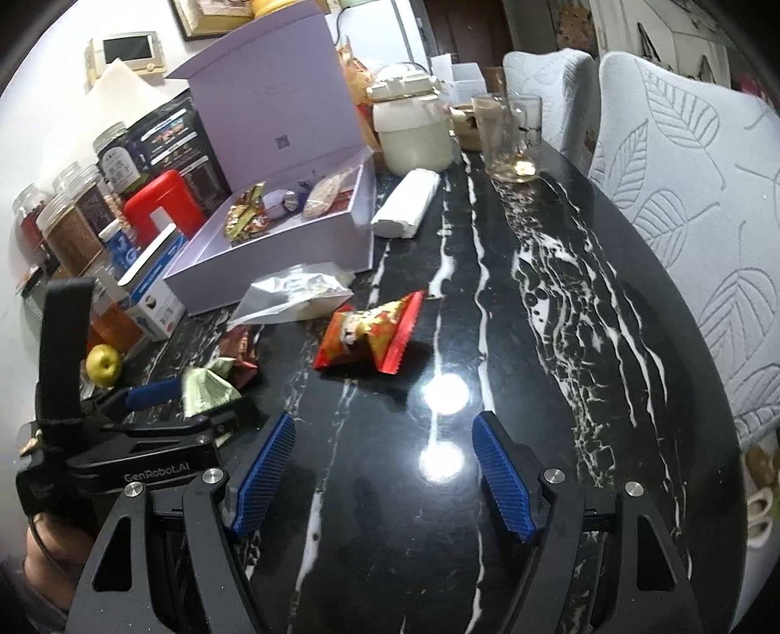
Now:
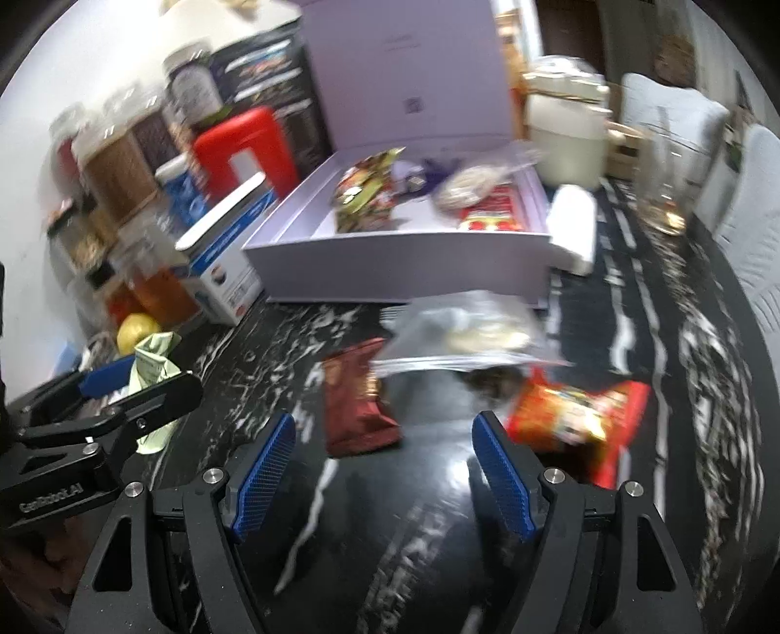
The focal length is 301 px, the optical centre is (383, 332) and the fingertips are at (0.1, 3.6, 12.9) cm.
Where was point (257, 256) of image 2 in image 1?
[173, 282]
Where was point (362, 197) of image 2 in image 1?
[240, 225]
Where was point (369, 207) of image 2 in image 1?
[247, 230]
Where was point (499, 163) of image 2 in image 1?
[345, 170]
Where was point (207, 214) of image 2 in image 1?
[138, 259]
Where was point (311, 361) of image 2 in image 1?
[214, 346]
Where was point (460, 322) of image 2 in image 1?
[278, 285]
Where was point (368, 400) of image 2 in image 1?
[238, 355]
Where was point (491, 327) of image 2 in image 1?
[297, 283]
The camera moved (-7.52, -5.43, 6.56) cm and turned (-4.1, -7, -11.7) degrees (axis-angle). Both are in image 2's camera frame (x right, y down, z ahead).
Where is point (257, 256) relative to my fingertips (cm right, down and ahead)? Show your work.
Match in image 1: (173, 282)
Lens distortion: too large to triangulate
Depth ≈ 21.0 cm
Right of the camera ≈ -9.7 cm
Down from the camera ≈ -5.8 cm
From the fingertips = (right, down, depth) - fingertips = (-9.7, -5.8, 21.0) - (0.1, 3.6, 12.9) = (-9.8, -9.4, 8.1) cm
Would the fingertips close on that exact spot? no
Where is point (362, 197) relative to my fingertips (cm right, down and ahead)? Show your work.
Match in image 1: (240, 225)
Lens distortion: too large to triangulate
Depth ≈ 22.5 cm
Right of the camera ≈ -1.7 cm
Down from the camera ≈ -10.9 cm
From the fingertips = (right, down, depth) - fingertips = (-1.7, -10.9, 22.5) - (0.1, 3.6, 12.9) = (-1.8, -14.5, 9.6) cm
Would the fingertips close on that exact spot? no
